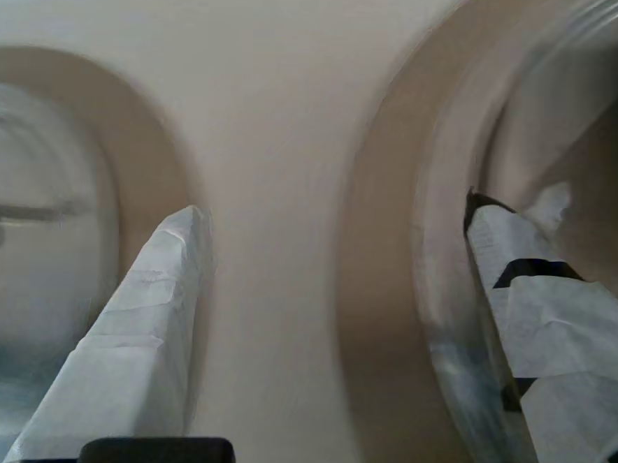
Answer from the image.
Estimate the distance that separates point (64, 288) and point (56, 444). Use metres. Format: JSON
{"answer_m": 0.125}

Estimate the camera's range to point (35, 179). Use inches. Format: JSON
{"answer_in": 7.5}

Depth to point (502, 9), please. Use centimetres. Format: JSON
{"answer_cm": 17.6}

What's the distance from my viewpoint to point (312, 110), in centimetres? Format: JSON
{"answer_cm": 17.9}

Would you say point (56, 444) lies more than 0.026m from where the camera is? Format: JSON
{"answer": true}

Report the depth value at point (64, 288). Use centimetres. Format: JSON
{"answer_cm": 17.0}

